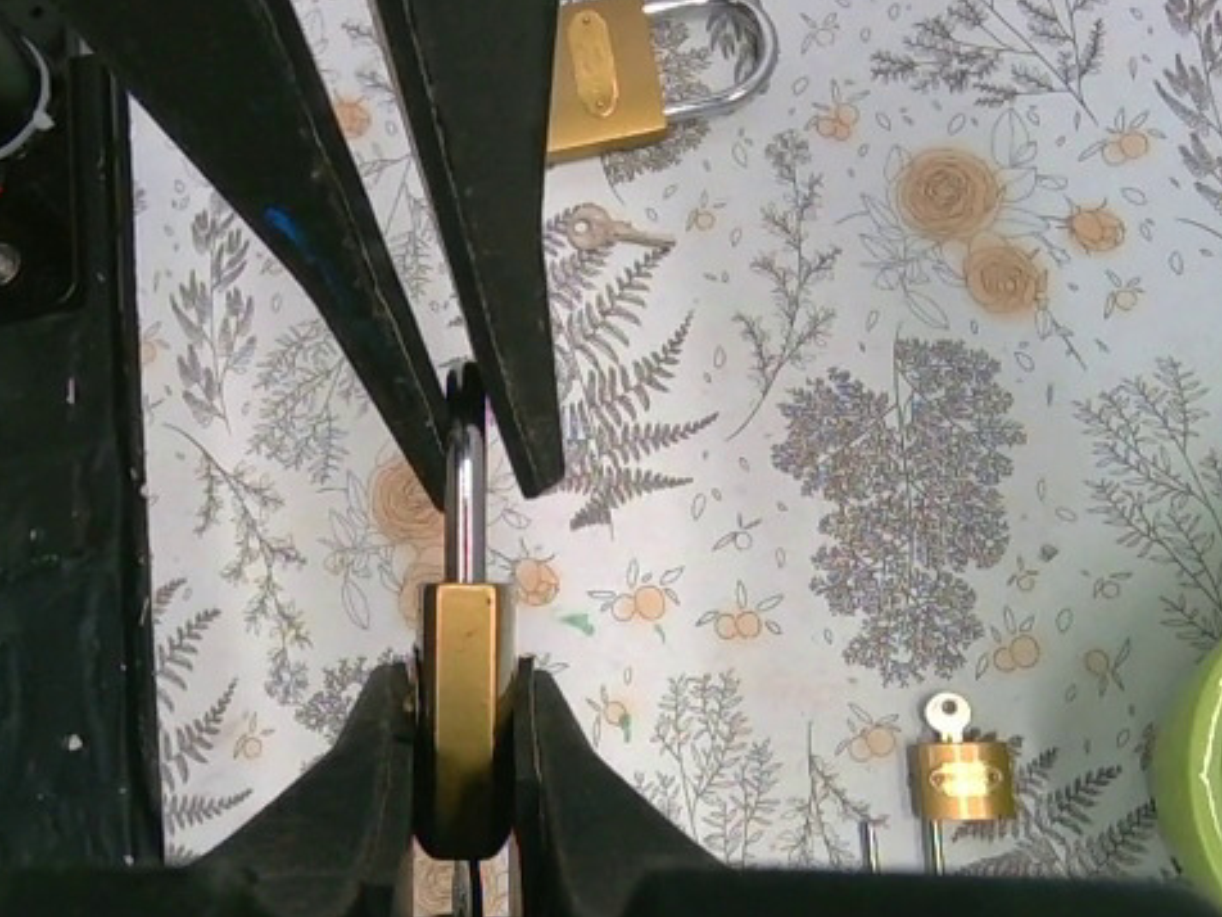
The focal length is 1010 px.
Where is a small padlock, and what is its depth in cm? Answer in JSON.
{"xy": [961, 779], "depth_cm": 33.8}
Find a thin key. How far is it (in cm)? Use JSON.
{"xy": [596, 227], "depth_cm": 40.9}
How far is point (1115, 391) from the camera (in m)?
0.366
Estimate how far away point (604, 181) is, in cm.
41.3
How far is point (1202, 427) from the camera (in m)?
0.359
